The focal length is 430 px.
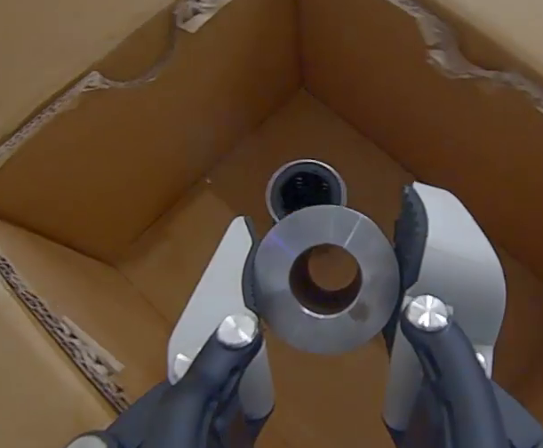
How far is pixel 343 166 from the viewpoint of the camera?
13.73 inches

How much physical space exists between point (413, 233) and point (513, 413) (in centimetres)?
4.3

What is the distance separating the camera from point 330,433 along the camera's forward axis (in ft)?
0.956

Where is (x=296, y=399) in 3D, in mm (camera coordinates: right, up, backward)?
(15, -124, -301)

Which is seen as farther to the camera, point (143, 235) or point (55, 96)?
point (143, 235)

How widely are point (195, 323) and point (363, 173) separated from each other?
27.0 centimetres

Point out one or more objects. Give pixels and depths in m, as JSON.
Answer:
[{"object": "metal sleeve", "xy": [369, 296], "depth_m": 0.097}]

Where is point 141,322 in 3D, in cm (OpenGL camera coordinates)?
(-8.1, -6.0, -27.5)

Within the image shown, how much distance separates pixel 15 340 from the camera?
177 mm

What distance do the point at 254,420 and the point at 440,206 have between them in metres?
0.066

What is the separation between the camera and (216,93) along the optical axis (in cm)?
29.3

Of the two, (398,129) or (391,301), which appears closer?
(391,301)

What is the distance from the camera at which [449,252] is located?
0.087 m

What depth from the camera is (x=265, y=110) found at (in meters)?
0.356

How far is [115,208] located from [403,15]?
21.6 centimetres

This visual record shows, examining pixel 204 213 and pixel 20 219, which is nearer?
pixel 20 219

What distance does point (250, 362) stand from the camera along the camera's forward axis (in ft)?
0.298

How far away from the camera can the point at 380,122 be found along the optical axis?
1.046ft
